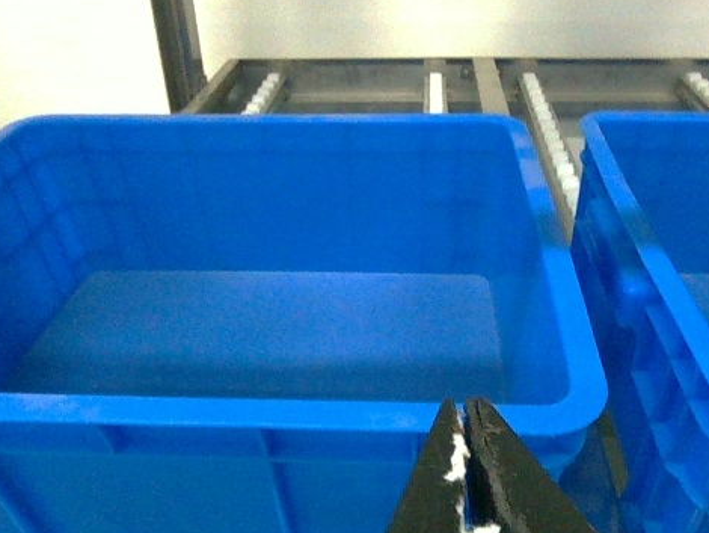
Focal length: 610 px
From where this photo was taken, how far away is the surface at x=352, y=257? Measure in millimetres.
About 577mm

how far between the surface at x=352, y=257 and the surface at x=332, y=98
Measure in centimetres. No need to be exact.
About 60cm

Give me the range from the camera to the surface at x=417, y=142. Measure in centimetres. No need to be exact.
About 50cm

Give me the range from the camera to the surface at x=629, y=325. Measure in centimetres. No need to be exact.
About 33cm

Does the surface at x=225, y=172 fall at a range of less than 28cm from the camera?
Nope

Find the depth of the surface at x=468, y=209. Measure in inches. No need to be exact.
About 21in

